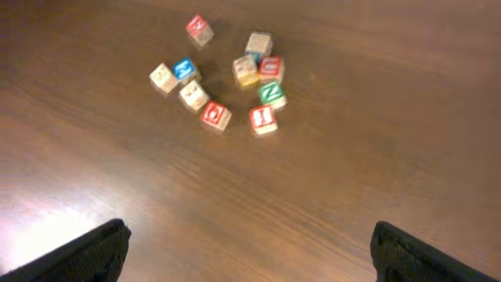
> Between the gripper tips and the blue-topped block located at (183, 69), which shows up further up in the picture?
In the picture, the blue-topped block located at (183, 69) appears further up.
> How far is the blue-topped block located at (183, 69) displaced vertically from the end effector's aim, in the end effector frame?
You need 0.5 centimetres up.
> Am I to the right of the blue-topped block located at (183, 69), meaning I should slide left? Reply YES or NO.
YES
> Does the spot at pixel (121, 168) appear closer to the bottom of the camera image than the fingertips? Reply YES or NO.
NO.
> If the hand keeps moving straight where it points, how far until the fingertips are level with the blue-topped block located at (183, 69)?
Roughly 34.8 centimetres ahead of the tips.
